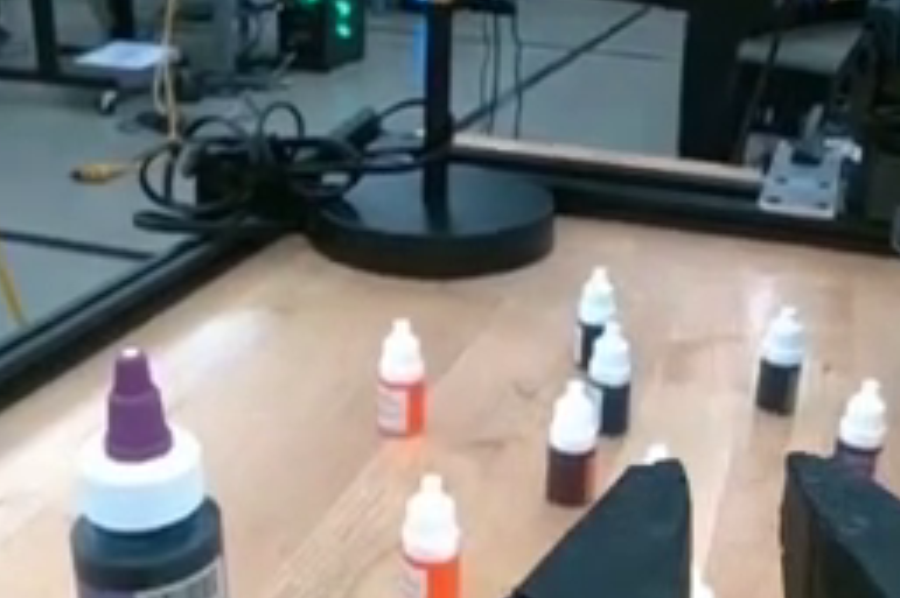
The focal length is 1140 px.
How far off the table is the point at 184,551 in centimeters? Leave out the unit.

7.7

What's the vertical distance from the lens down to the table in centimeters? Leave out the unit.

24.1

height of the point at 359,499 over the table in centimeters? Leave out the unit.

0.0

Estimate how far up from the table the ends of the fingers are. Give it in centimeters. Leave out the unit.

18.3

